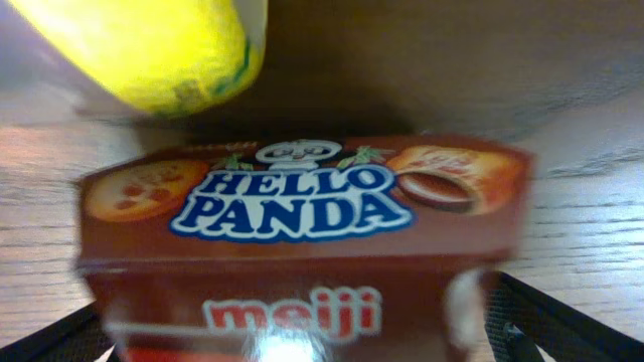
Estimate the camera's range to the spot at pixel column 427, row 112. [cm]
From the viewpoint of this photo, the spot at pixel column 427, row 112 is 7.7cm away.
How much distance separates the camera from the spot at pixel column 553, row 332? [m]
In camera coordinates, the spot at pixel column 553, row 332 has a depth of 0.065m.
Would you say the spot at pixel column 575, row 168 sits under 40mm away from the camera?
No
